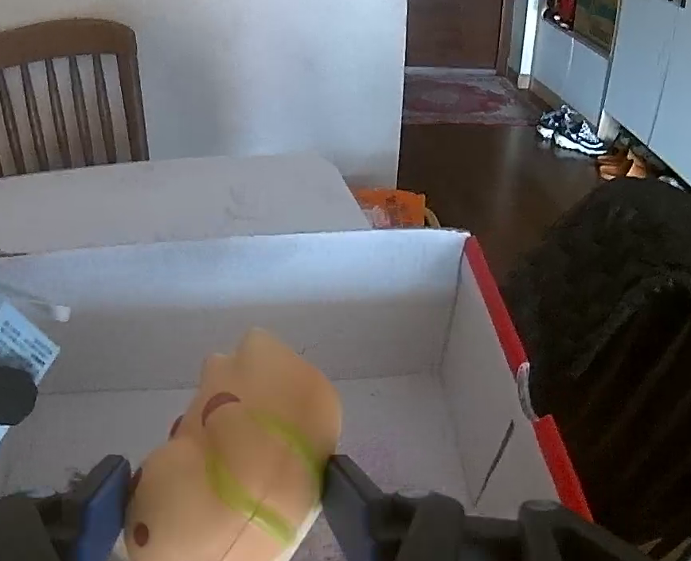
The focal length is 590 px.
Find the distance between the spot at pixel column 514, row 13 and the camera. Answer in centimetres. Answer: Roughly 274.4 centimetres
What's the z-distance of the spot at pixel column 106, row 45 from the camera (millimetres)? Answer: Roughly 1003 millimetres
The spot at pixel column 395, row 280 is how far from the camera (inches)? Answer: Roughly 12.8 inches
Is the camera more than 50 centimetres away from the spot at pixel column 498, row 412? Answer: No
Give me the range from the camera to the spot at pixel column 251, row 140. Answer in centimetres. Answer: Roughly 128.2 centimetres
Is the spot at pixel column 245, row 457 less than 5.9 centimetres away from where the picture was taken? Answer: No
